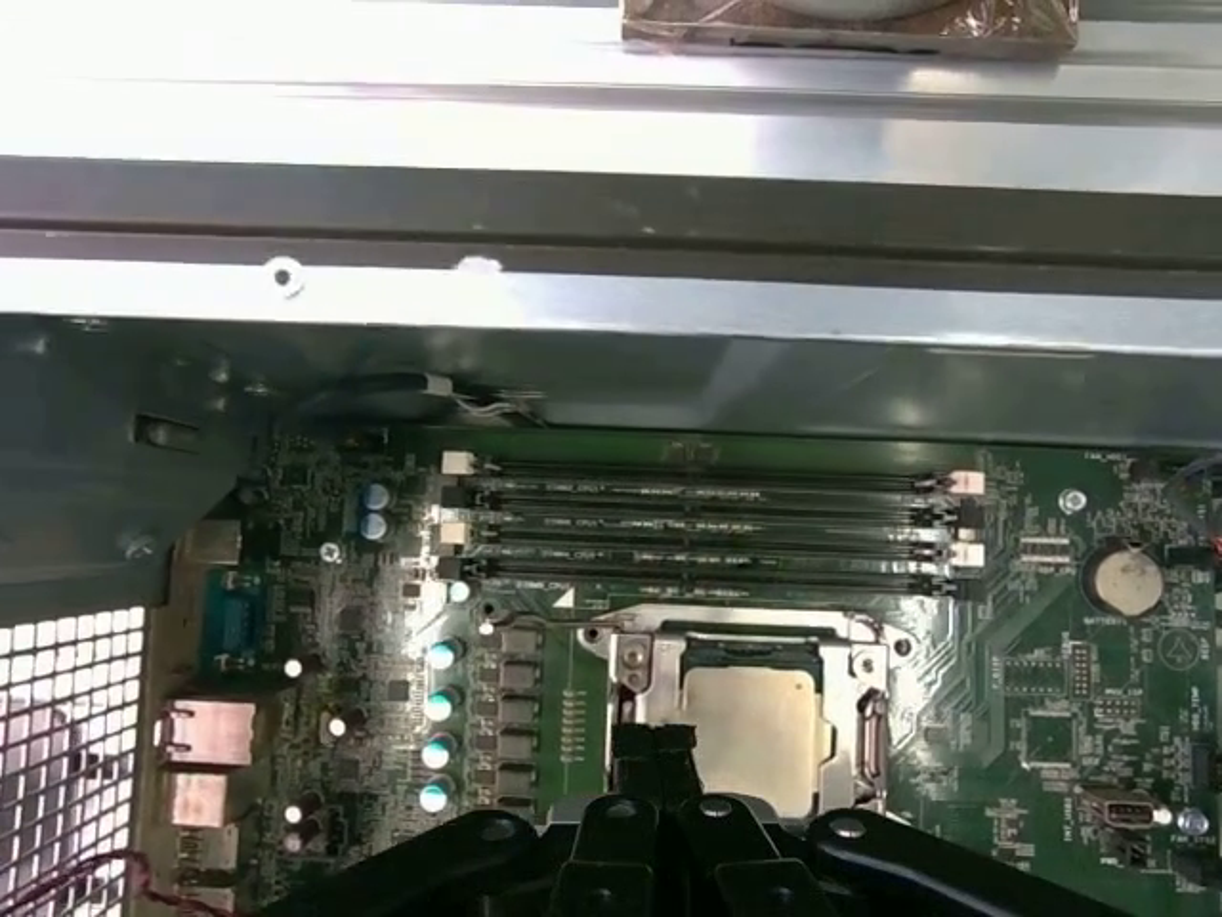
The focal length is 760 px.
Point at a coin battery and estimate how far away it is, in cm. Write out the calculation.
Pixel: (1125, 579)
Opposite edges: (1093, 550), (1153, 610)
Size in pixels = √((1153 − 1093)² + (610 − 550)²) = 85 px
Physical size ≈ 2.4 cm
Depth = focal length × physical size / size in pixels = 760 × 2.4 / 85 = 21.5 cm
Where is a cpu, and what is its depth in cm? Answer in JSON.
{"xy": [755, 726], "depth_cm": 22.0}
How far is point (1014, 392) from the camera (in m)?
0.166
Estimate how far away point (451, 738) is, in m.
0.228
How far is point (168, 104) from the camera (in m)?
0.270
